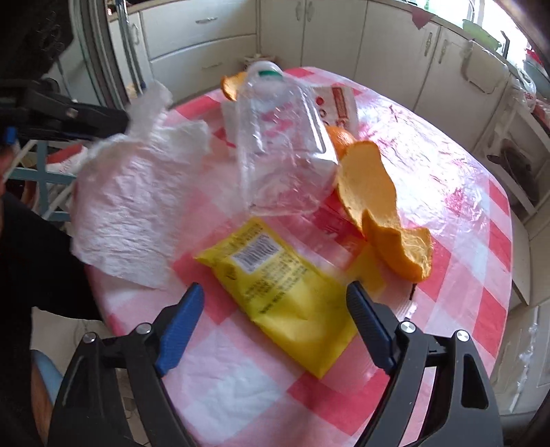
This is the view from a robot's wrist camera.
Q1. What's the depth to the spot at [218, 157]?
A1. about 17.9 cm

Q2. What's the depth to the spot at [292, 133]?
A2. about 10.1 cm

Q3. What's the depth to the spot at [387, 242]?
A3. about 10.4 cm

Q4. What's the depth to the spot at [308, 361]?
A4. about 9.3 cm

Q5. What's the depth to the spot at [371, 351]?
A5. about 7.1 cm

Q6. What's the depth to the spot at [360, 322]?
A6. about 8.7 cm

